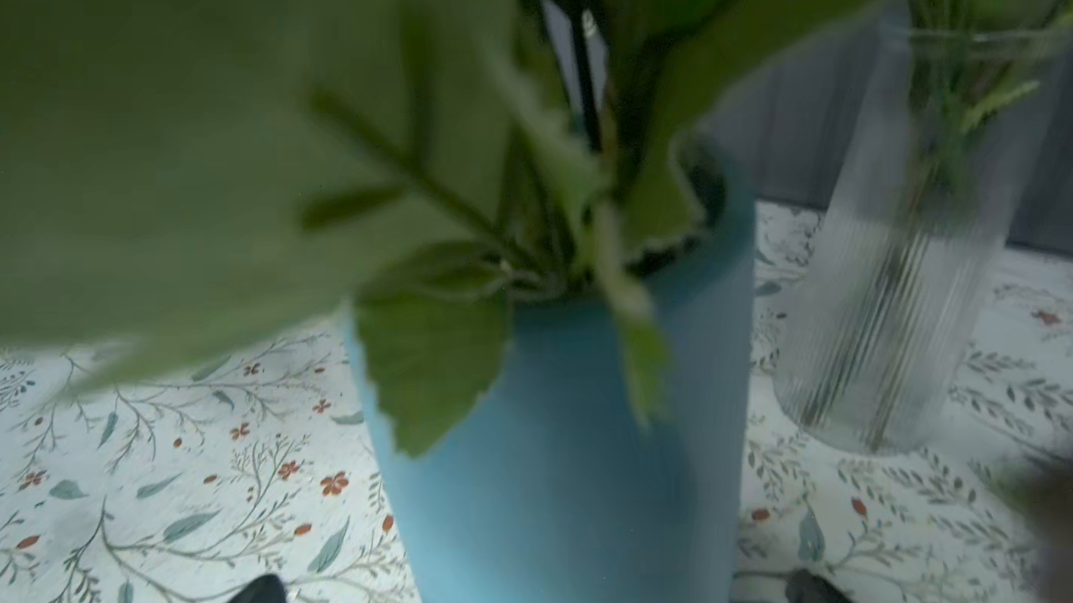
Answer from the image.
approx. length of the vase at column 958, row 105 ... 19.1 cm
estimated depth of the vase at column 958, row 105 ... 19.9 cm
